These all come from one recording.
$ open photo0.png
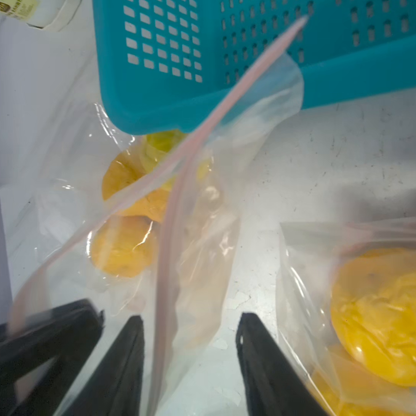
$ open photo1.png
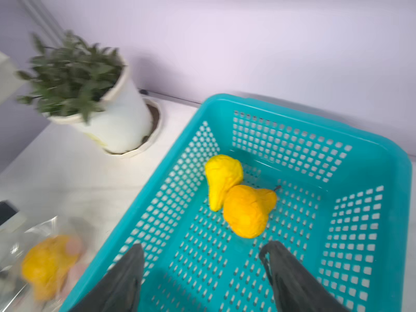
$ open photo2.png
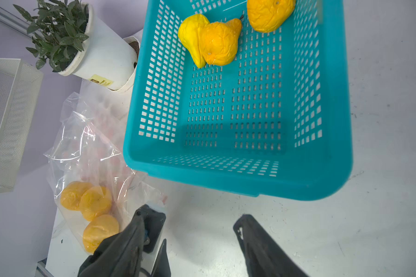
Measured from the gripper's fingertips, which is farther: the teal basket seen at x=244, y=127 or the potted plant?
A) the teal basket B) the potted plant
B
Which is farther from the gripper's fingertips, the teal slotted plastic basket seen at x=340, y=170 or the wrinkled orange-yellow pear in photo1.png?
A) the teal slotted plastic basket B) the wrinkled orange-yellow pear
A
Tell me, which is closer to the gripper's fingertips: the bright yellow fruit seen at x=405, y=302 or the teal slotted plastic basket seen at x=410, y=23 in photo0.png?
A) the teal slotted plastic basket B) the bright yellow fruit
B
